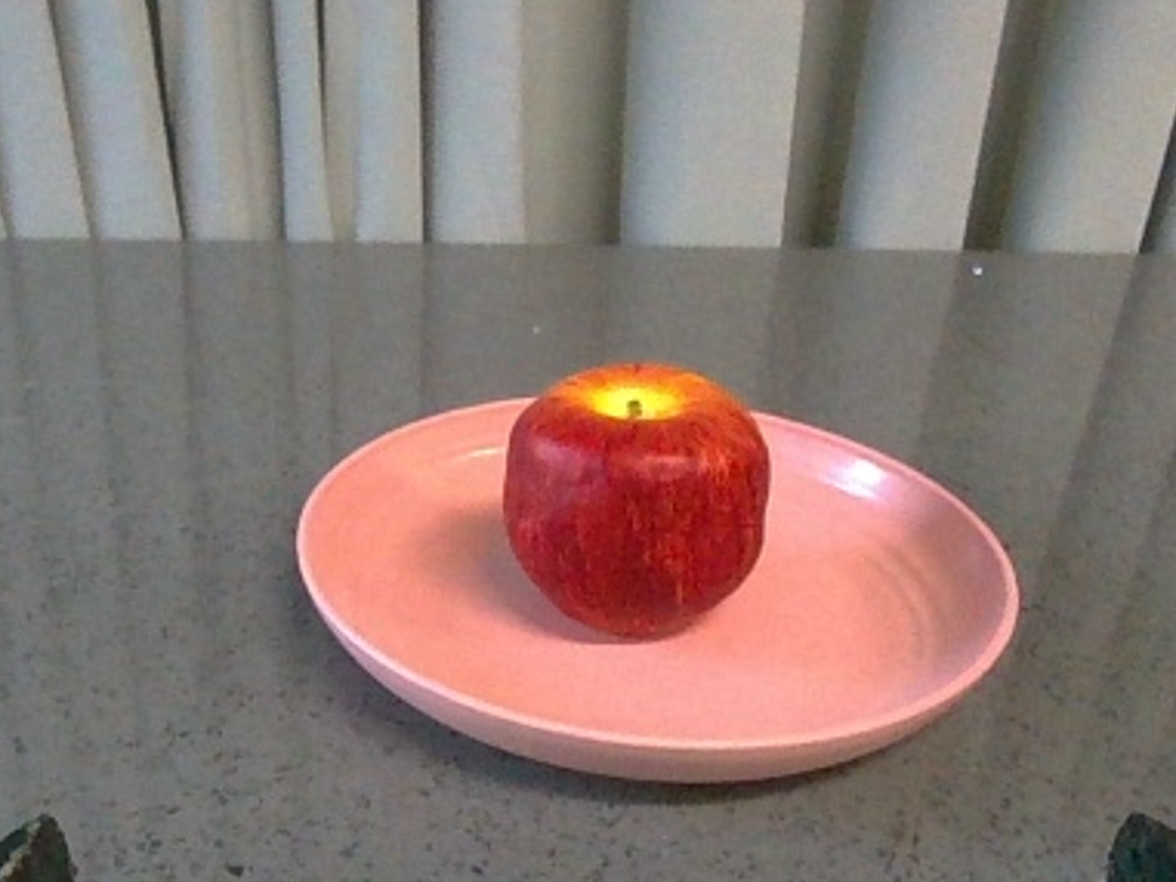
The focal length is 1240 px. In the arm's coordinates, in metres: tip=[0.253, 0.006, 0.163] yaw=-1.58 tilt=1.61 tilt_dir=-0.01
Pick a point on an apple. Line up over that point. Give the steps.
Apple: at (637, 501)
Spot straight below the gripper: below the picture
Gap right in the picture ~ 0.036 m
Gap up in the picture ~ 0.197 m
Picture right, in the arm's axes = (cos(yaw), sin(yaw)) = (cos(-1.58), sin(-1.58)) = (-0.009, -1.000)
Picture up, in the arm's axes = (-sin(yaw), cos(yaw)) = (1.000, -0.009)
Move = gap right * picture right + gap up * picture up = 0.036 * (-0.009, -1.000) + 0.197 * (1.000, -0.009) = (0.197, -0.038) m
Goal = tip + move = (0.253, 0.006) + (0.197, -0.038) = (0.450, -0.032) m
Distance to move = sqrt(0.197**2 + (-0.038)**2) = 0.201 m
Lined up already (within 0.02 m)? 0.201 >= 0.02, so no
